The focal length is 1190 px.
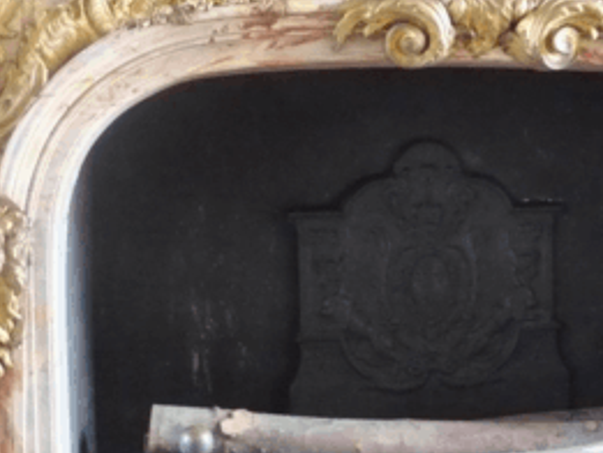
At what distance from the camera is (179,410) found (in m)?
4.03

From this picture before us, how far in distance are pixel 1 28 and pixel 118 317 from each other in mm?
1394

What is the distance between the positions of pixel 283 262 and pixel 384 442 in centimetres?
83

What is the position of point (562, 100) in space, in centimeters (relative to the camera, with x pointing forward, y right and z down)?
(456, 102, -49)

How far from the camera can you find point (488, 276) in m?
4.47

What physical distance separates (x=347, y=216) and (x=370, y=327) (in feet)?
1.38

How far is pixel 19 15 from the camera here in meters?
3.40

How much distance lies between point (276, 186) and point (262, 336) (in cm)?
56

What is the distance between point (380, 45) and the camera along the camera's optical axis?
3.48 m

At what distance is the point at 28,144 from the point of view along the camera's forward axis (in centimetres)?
338

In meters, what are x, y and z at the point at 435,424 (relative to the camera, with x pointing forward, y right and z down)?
(4.11, 0.46, 0.68)

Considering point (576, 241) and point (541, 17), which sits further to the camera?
point (576, 241)

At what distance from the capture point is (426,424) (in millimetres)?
4102

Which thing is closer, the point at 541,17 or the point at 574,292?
the point at 541,17

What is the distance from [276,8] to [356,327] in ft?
4.86

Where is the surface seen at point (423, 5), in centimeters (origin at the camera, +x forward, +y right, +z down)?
(339, 35, -64)

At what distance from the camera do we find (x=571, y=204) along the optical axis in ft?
15.0

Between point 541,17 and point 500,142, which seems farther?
point 500,142

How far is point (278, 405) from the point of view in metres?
4.50

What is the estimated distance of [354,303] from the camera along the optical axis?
4440 mm

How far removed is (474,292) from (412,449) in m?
0.73
